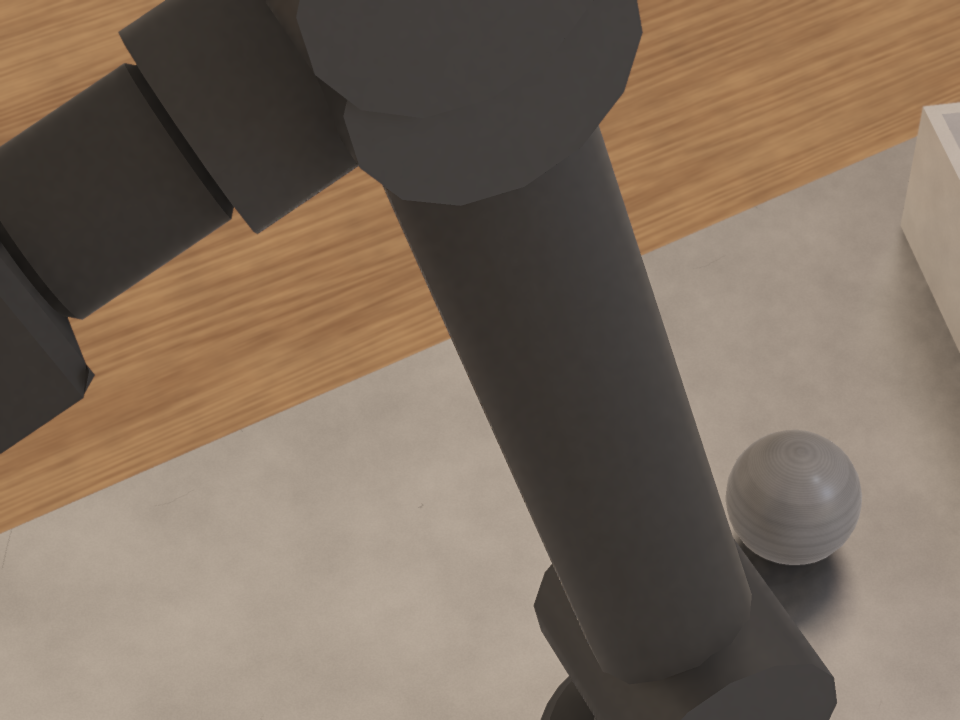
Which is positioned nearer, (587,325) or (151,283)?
(587,325)

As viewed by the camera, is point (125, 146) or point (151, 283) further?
point (151, 283)

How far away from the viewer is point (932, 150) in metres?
1.07

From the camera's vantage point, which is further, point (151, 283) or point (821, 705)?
point (151, 283)

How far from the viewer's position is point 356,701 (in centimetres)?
92.6

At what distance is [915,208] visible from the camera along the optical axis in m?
1.11

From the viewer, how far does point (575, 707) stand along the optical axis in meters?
0.88

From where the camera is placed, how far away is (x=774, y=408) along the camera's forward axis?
1044mm

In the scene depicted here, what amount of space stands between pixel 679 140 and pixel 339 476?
1649 millimetres

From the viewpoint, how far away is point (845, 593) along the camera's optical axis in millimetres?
968

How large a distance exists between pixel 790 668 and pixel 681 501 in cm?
10.2

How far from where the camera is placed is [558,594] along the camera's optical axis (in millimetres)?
828

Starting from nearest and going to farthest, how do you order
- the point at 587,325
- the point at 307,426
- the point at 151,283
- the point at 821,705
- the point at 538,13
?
the point at 538,13 → the point at 587,325 → the point at 821,705 → the point at 307,426 → the point at 151,283

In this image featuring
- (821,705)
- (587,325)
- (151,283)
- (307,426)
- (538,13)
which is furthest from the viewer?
(151,283)

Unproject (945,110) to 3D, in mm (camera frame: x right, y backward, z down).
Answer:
(218, -1077, -117)

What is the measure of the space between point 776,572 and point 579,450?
320 mm

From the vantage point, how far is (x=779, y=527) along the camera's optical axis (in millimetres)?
943

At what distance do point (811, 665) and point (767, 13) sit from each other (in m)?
2.07

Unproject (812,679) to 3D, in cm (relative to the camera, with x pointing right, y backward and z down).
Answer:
(11.6, -79.8, 11.1)

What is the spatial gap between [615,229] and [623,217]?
11 millimetres

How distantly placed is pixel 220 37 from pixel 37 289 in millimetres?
75

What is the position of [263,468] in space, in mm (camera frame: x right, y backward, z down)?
(-96, -1015, 48)

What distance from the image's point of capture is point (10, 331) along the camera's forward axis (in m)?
0.54
